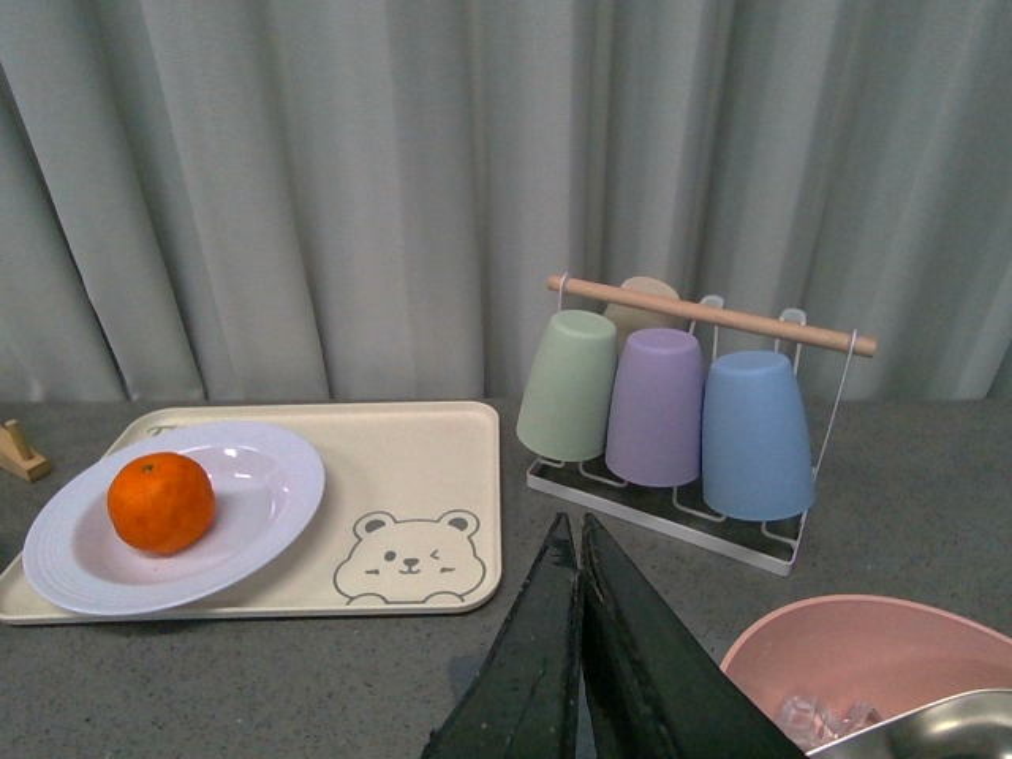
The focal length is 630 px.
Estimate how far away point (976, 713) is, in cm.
30.5
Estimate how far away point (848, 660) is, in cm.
34.9
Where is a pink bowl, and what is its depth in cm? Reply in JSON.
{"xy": [894, 655], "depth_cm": 34.0}
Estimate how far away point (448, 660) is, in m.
0.420
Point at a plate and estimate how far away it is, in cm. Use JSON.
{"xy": [264, 473], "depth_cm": 57.8}
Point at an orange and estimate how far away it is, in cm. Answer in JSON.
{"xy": [160, 498], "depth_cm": 47.3}
